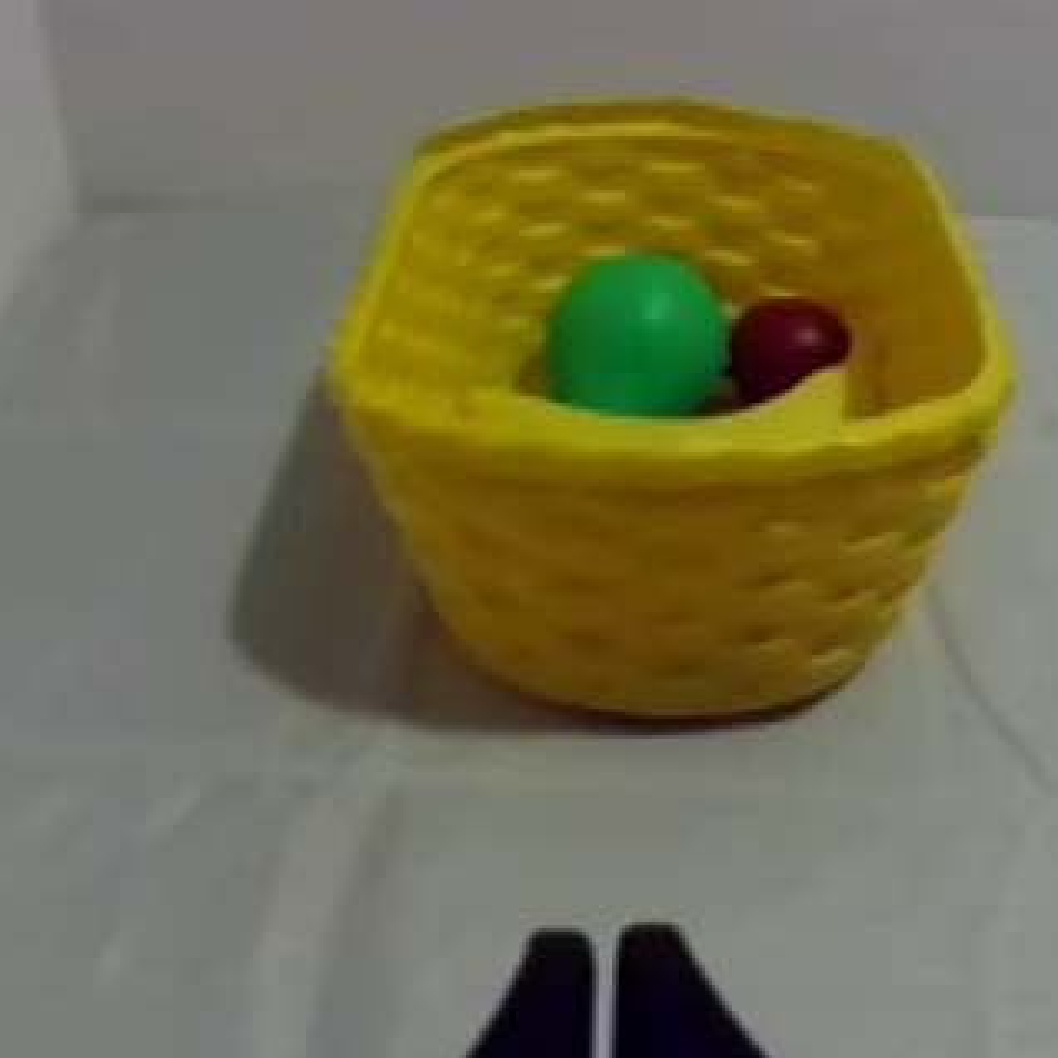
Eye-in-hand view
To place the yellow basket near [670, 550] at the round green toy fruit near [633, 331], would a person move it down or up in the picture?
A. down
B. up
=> B
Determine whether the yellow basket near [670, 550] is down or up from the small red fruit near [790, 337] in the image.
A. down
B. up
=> A
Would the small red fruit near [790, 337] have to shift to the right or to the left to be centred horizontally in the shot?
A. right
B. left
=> B
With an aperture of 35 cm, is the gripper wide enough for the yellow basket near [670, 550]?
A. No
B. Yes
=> B
